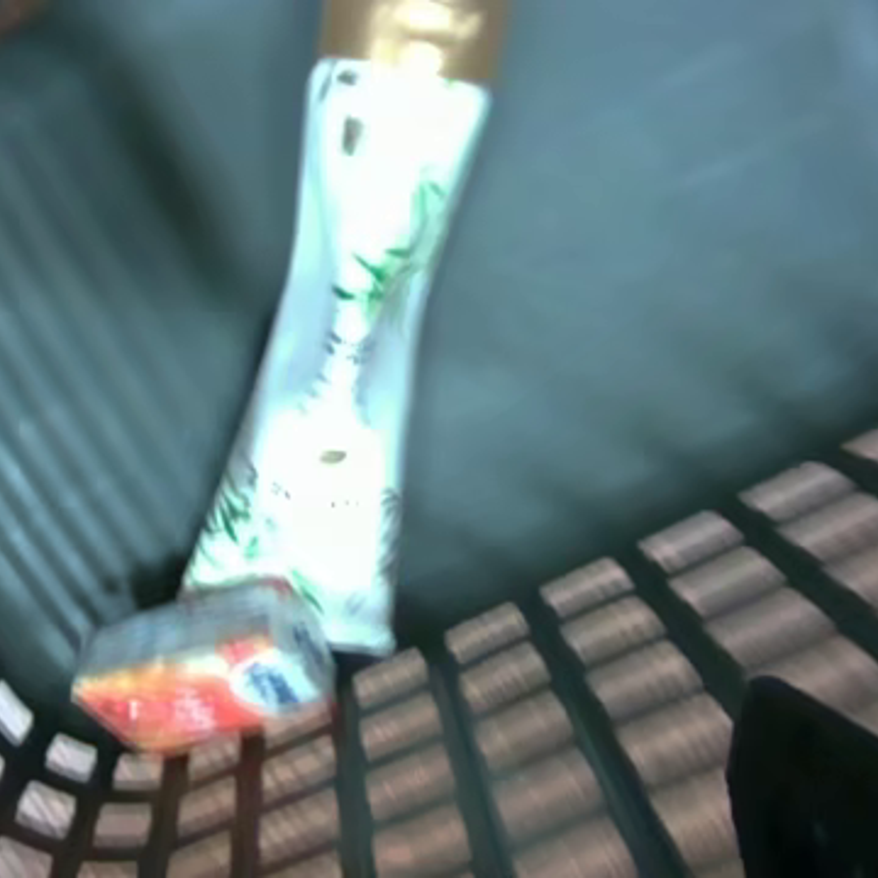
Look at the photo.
side offset from the jaws to the packet at pixel 203,669: left by 0.041 m
remaining end effector advance to the packet at pixel 203,669: 0.122 m
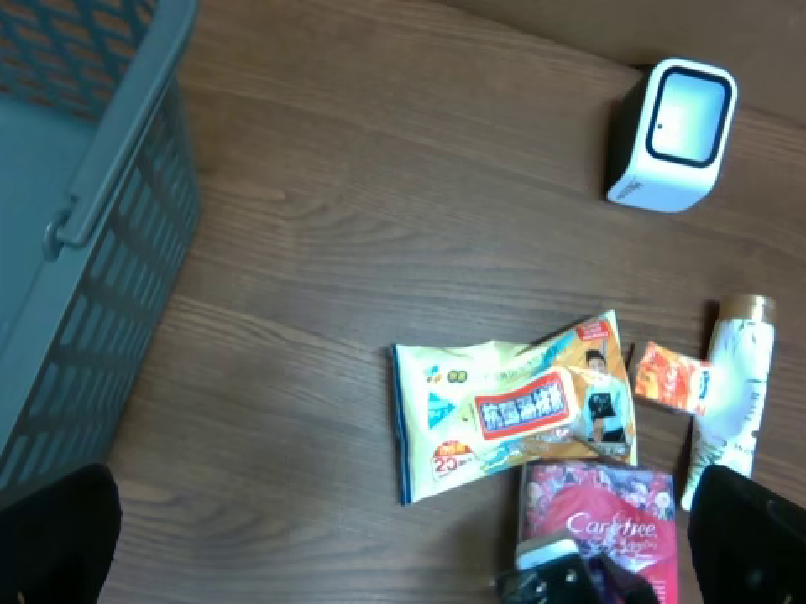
side offset from the jaws to the packet at pixel 506,403: right by 0.096 m
remaining end effector advance to the packet at pixel 506,403: 0.316 m
